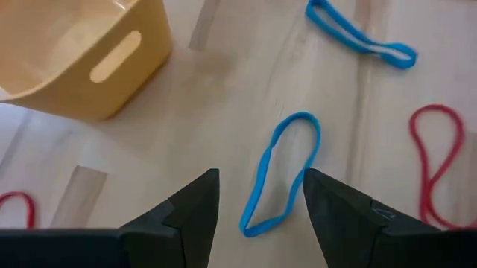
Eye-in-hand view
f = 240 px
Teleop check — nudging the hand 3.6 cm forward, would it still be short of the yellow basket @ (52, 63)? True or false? true
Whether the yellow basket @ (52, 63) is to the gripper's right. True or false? false
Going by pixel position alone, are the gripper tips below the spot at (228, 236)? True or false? false
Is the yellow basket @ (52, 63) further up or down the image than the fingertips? up
